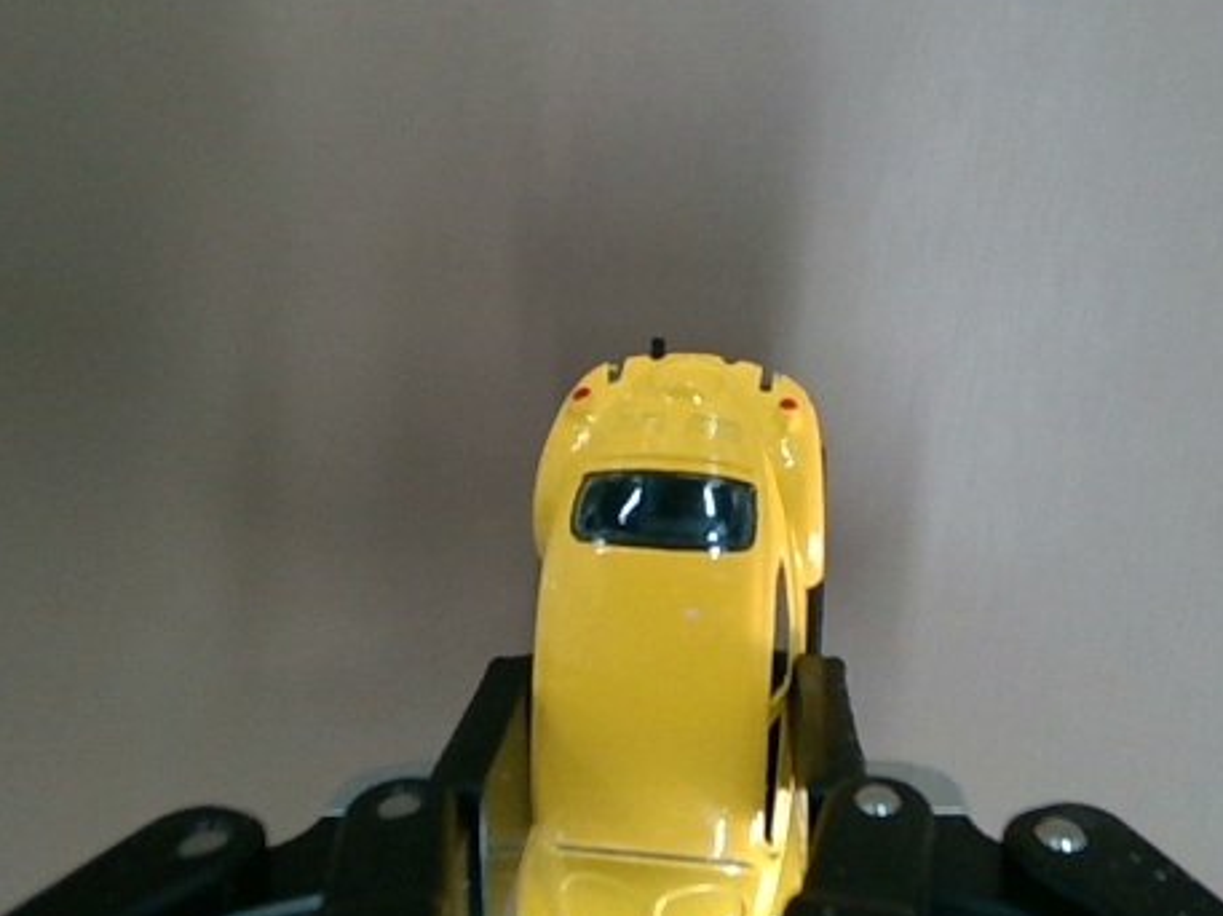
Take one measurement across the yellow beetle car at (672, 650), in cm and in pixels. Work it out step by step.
Physical size ≈ 3.8 cm
Endpoints: (536, 646), (798, 655)
Size in pixels = √((798 - 536)² + (655 - 646)²) = 262 px
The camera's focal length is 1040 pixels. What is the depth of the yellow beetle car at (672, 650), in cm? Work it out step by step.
Distance from the camera = focal length · physical size / size in pixels = 1040 · 3.8 / 262 = 15.1 cm
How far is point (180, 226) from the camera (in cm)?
20.1
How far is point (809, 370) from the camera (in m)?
0.200
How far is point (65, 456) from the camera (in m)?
0.206
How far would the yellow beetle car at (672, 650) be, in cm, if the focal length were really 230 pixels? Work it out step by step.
Distance from the camera = focal length · physical size / size in pixels = 230 · 3.8 / 262 = 3.3 cm
